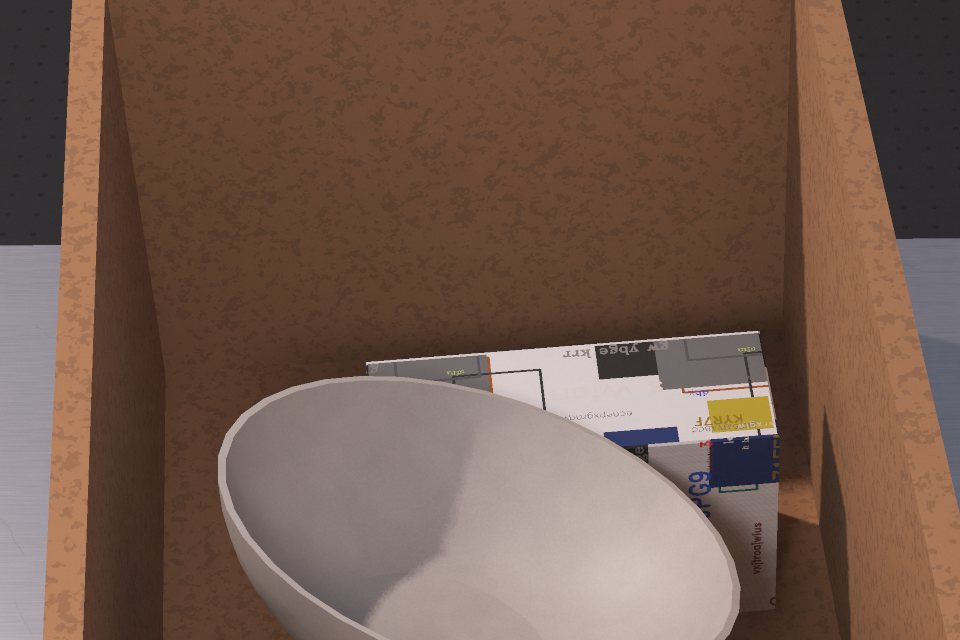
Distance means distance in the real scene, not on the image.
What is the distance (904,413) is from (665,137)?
0.963 ft

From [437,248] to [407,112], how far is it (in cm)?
7.7

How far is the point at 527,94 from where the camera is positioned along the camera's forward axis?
135.2cm

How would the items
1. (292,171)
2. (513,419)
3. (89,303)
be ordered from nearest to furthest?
(89,303) → (513,419) → (292,171)

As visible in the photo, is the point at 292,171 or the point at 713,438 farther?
the point at 292,171

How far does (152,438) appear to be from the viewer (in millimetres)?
1359

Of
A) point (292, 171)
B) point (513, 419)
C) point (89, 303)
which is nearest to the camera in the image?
point (89, 303)

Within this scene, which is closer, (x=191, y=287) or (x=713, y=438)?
(x=713, y=438)

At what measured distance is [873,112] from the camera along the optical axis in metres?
2.496

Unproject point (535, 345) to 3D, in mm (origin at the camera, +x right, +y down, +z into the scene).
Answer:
(25, 11, 1451)

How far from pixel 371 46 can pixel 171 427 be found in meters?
0.205

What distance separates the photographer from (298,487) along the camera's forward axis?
4.009 ft

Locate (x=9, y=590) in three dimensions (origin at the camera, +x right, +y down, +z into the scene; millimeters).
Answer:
(-196, 113, 1364)

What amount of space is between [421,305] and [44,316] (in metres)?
0.180

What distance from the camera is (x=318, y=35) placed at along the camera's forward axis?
132.4 cm

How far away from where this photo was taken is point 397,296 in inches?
56.12

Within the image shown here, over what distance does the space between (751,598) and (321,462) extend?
0.203 meters

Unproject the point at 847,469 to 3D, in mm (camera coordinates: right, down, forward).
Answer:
(141, 57, 1257)

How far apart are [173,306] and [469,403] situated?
0.210m

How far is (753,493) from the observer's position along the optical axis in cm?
128.5

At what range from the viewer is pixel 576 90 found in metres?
1.352

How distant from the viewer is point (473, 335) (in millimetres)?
1444

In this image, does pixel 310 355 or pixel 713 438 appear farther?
pixel 310 355
